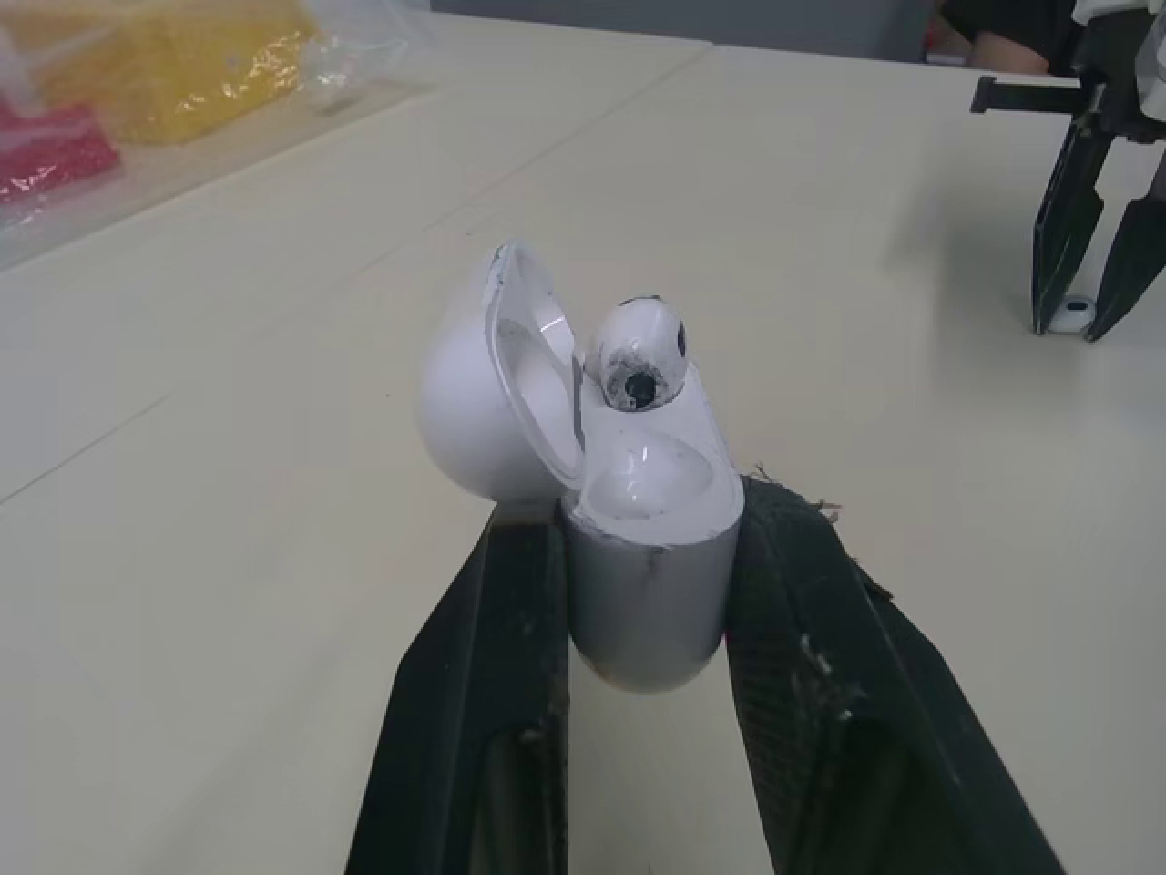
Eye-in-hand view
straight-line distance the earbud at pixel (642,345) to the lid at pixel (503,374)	0.9 in
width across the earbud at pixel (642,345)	0.5 in
